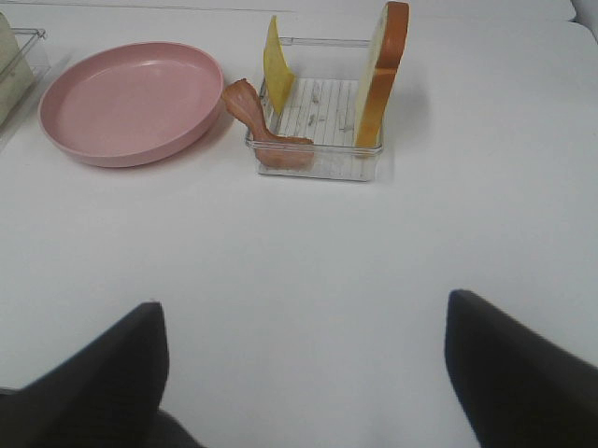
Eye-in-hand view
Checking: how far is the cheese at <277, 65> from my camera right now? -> From where the picture was taken, the cheese at <277, 65> is about 53.3cm away.
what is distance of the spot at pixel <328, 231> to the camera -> The depth of the spot at pixel <328, 231> is 43.3cm.
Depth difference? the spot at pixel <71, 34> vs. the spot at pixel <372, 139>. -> Depth-wise, the spot at pixel <71, 34> exceeds the spot at pixel <372, 139> by 21.9cm.
